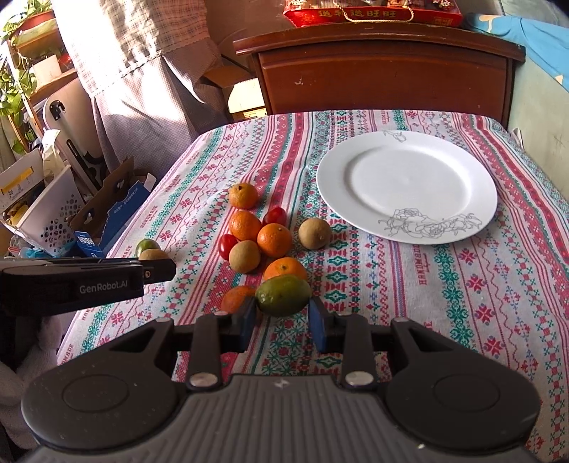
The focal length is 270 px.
Which side of the image centre has room free of the white plate @ [405, 187], left or right?
left
With a depth crop keeping only points farther than some threshold, which of the orange @ [273, 238] or the green fruit @ [283, 295] could be kept while the other is removed?
the orange
If the image were flipped top to bottom before planning, on which side, right or left, would the patterned cloth @ [494, 291] appear?
right
Suppose a sound pulse were emitted from the camera. Which would it hit later, the green fruit @ [283, 295] or the orange @ [273, 238]?
the orange
